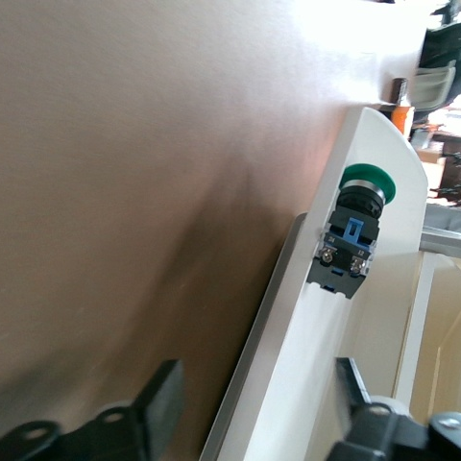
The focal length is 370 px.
Laterally, the button at pixel <350, 235> lies away from the gripper tips by 5.6 cm right.
Seen from the hand camera, aiming at the button at pixel <350, 235> calls for a shift up.
